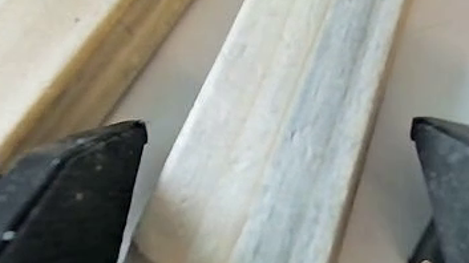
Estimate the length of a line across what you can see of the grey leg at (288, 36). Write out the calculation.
True span ≈ 4.0 cm
Edge pixels: (235, 20), (385, 66)
Span in pixels = √((385 − 235)² + (66 − 20)²) = 157 px
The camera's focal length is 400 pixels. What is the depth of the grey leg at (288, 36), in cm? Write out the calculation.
Distance from the camera = focal length × true span / span in pixels = 400 × 4.0 / 157 = 10.2 cm
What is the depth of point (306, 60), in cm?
9.9
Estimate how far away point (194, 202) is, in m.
0.086
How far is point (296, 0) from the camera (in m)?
0.106
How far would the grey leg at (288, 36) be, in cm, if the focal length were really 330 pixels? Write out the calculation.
Distance from the camera = focal length × true span / span in pixels = 330 × 4.0 / 157 = 8.4 cm
